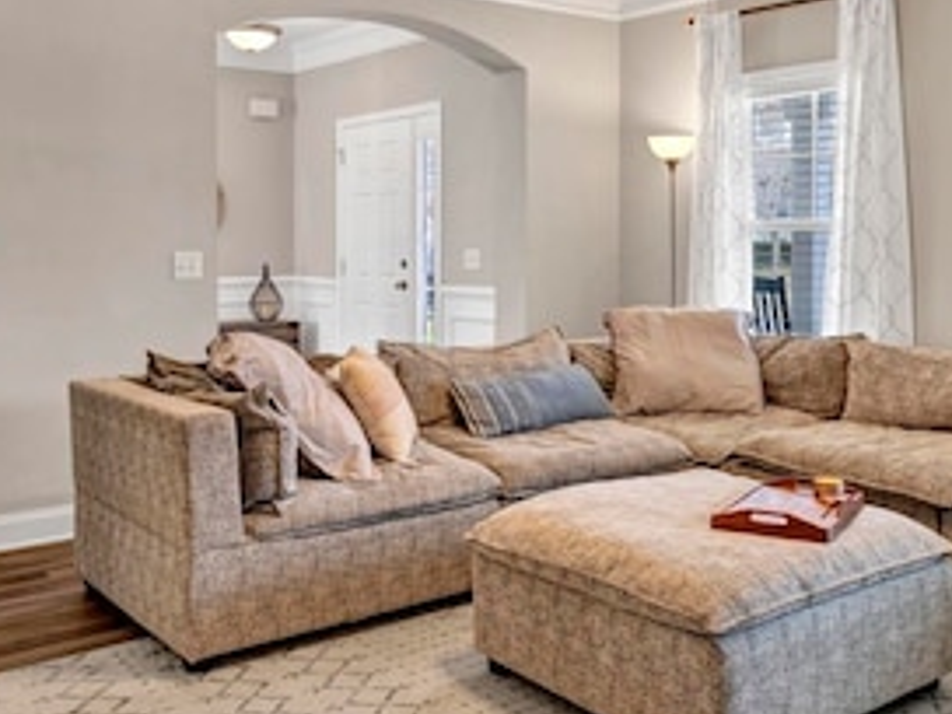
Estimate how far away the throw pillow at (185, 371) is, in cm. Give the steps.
Edges: (145, 367), (225, 383)
Real size ~ 27.2 cm
Apparent size = sqrt((225 - 145)**2 + (383 - 367)**2) = 82 px
Focal length ~ 1100 px
Depth = focal length * real size / apparent size = 1100 * 27.2 / 82 = 364.9 cm
